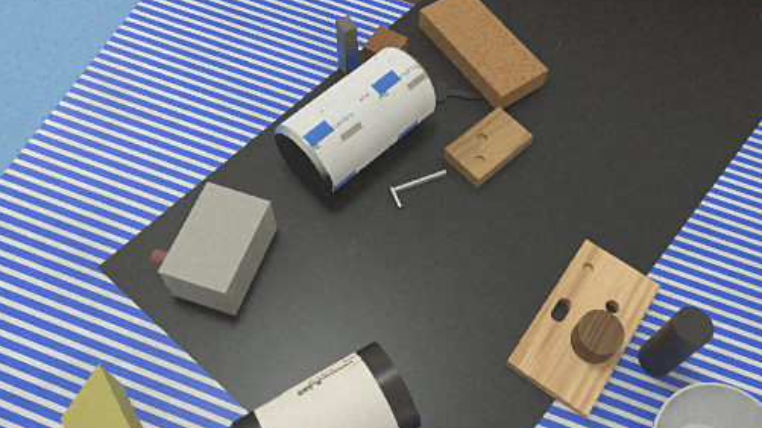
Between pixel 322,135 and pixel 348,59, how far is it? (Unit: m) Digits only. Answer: 0.117
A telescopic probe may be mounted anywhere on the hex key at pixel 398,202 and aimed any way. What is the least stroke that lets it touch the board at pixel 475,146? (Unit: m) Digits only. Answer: 0.009
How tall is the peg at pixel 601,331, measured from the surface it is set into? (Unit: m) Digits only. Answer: 0.023
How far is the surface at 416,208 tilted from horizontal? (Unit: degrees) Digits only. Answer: 0
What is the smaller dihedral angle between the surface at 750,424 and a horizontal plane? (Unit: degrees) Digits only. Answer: 59
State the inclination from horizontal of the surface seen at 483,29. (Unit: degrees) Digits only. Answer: 0
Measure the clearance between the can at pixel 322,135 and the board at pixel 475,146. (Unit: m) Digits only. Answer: 0.030
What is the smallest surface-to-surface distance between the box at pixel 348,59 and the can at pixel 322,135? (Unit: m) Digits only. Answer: 0.022
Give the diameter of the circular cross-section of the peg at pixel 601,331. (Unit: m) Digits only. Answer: 0.033
